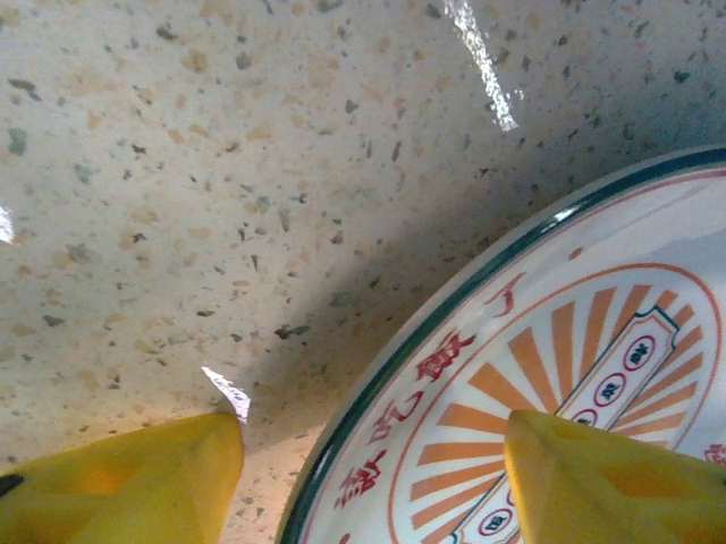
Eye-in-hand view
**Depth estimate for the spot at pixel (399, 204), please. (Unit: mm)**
About 81 mm.

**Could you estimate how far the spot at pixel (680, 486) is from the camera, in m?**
About 0.062 m.

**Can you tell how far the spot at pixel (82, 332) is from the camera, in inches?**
2.8 in or so.

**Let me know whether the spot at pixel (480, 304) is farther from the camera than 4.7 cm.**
yes

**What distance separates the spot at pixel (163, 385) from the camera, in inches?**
It's 3.1 in away.

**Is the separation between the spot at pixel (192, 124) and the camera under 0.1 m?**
yes

